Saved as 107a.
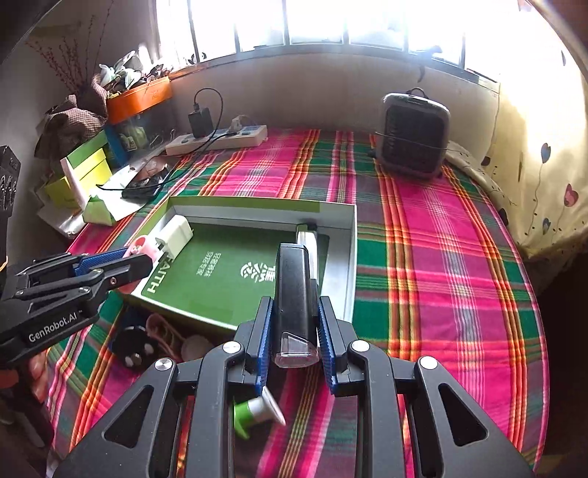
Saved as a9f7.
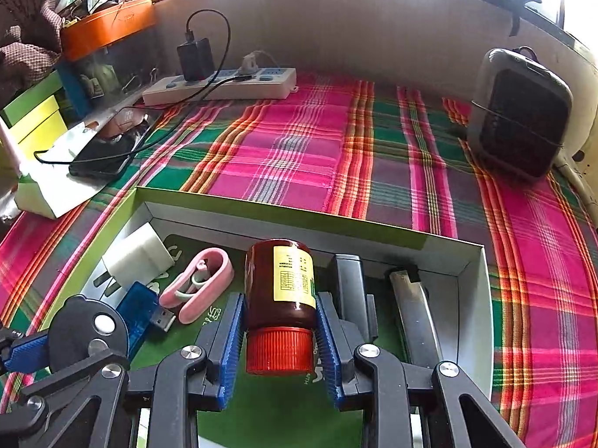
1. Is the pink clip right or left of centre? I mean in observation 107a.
left
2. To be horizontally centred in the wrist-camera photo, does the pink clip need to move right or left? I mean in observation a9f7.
right
